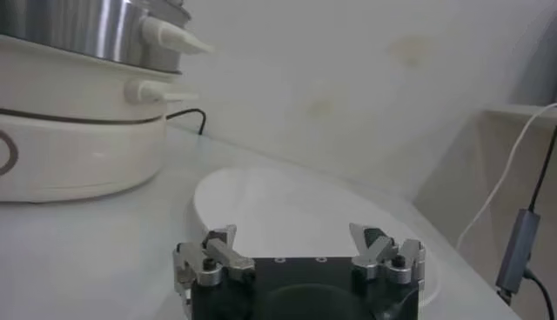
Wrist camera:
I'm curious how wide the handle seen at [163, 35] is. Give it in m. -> ~0.022 metres
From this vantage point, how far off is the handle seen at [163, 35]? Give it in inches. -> ~10.9 inches
